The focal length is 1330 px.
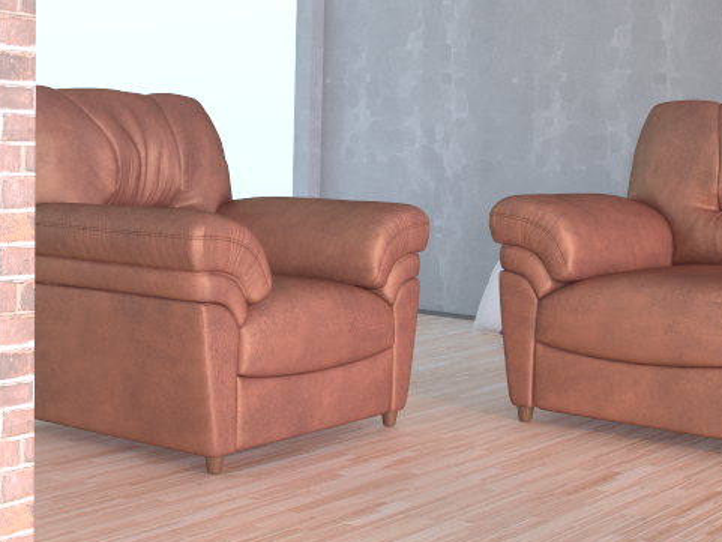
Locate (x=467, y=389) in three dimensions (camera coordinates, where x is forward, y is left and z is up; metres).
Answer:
(4.32, -0.35, -0.39)

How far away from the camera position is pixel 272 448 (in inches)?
136

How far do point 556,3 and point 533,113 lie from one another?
473 mm

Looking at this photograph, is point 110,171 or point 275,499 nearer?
point 275,499

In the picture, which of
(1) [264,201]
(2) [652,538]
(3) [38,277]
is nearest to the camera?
(2) [652,538]

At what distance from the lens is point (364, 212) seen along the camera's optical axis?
367 cm

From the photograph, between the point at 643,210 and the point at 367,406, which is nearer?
the point at 367,406

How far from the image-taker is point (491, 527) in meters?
2.79

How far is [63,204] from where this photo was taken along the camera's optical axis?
3.32 meters

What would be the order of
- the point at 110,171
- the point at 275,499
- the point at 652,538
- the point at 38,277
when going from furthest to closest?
1. the point at 110,171
2. the point at 38,277
3. the point at 275,499
4. the point at 652,538

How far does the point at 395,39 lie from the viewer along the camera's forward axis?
6.15m

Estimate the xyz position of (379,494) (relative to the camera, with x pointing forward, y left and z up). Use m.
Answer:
(3.03, -0.04, -0.51)

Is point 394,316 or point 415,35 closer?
point 394,316

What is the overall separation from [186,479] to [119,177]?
95 cm

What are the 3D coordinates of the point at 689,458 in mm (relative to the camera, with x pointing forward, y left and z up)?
(3433, -856, -489)

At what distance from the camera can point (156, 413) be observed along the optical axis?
127 inches

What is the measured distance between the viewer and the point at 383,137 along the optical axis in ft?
20.4

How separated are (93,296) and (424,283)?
3.01 meters

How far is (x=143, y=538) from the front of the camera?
105 inches

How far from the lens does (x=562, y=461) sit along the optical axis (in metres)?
3.37

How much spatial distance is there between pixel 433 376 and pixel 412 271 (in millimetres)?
924

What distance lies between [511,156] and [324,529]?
3298 mm

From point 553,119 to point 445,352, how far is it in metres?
1.24
